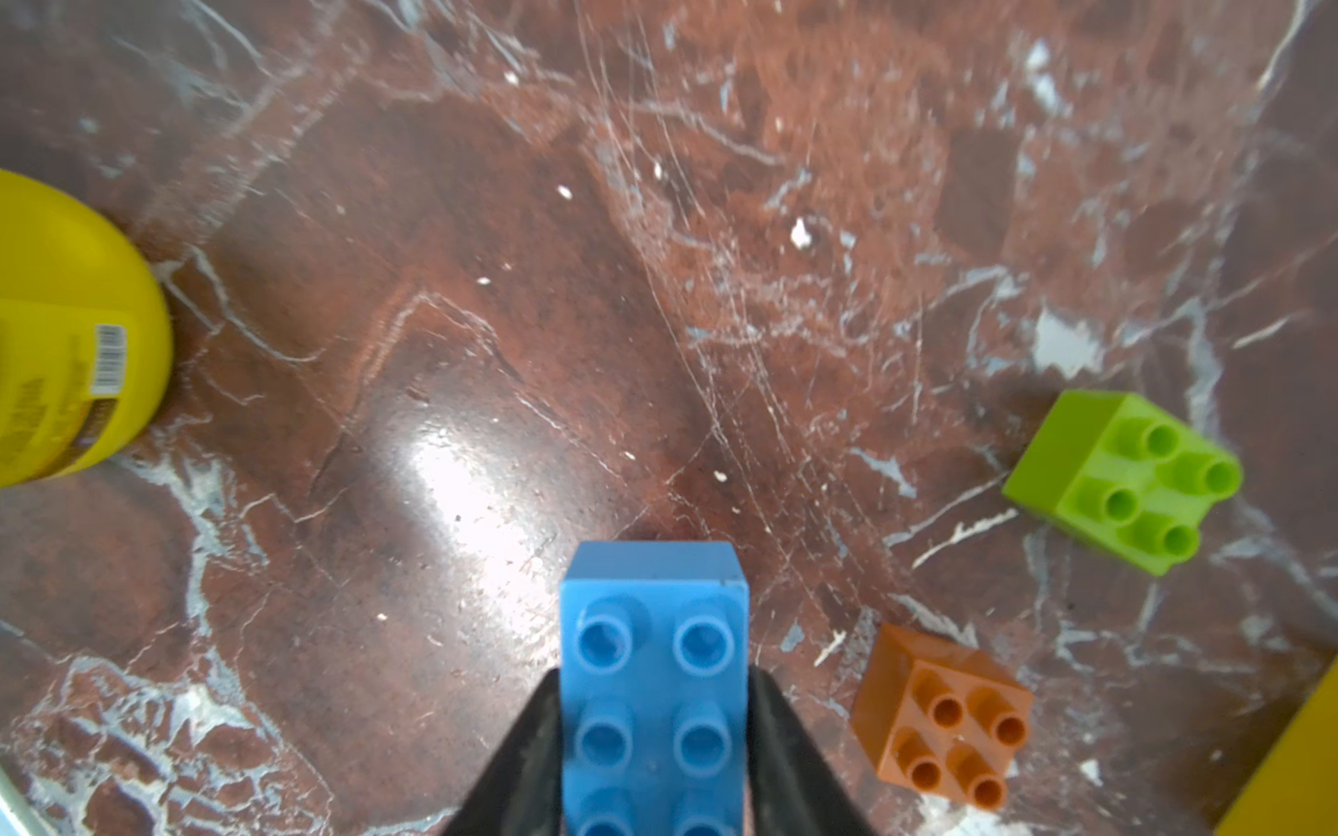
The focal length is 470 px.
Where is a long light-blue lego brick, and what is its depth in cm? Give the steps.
Position in the image: (652, 599)
Edge pixels: (560, 689), (746, 689)
Size in pixels = 746 − 560 = 186 px
Actual size ≈ 3.2 cm
Distance = focal length × actual size ÷ size in pixels = 470 × 3.2 ÷ 186 = 8.1 cm
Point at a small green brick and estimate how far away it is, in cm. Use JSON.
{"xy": [1122, 474], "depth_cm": 11.3}
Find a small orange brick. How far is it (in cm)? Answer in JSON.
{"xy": [941, 712], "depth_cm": 11.9}
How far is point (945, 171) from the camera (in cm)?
12.5
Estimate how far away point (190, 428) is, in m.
0.136
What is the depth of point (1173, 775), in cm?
14.0
